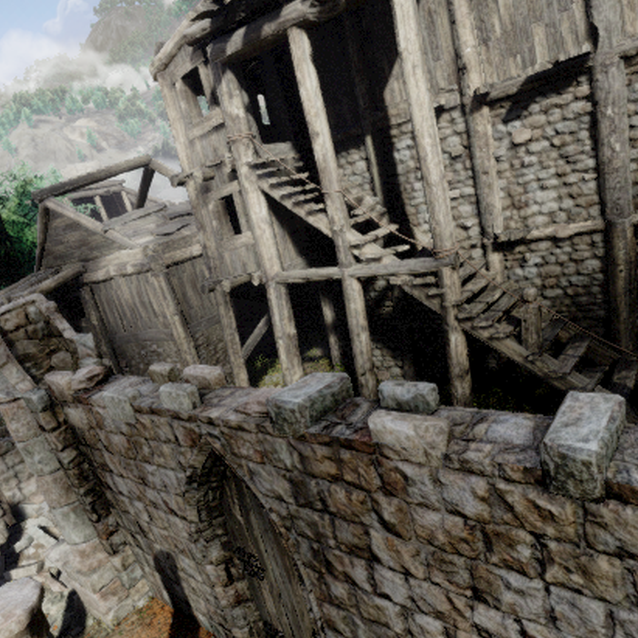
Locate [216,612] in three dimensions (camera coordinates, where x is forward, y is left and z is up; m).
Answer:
(7.15, 1.57, -4.50)

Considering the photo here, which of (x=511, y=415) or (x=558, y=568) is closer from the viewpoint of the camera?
(x=558, y=568)

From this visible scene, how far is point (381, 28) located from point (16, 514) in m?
14.4

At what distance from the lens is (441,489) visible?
375 centimetres

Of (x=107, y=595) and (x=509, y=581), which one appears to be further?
(x=107, y=595)

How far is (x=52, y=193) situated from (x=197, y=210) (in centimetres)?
860

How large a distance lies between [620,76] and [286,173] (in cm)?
727

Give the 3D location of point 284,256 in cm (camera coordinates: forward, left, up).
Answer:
(1287, 87, 150)

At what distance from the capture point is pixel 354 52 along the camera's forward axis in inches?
465

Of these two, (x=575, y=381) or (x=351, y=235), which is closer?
(x=575, y=381)

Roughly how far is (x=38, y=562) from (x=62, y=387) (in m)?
6.03

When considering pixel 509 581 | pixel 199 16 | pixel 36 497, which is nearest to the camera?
pixel 509 581

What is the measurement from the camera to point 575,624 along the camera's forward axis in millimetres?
3363

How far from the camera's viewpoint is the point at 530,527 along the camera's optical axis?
11.0ft

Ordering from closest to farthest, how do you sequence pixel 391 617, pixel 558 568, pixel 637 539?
pixel 637 539 < pixel 558 568 < pixel 391 617

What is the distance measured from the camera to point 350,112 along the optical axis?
12484 mm

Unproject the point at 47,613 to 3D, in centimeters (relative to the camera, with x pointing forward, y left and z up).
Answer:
(935, 542, -590)

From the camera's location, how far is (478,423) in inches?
155

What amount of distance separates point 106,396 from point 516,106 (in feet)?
30.6

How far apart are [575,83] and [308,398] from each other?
861cm

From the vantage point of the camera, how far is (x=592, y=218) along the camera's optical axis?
32.7 feet

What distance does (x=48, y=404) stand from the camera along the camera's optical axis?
782 cm

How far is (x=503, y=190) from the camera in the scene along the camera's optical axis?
10.9 m
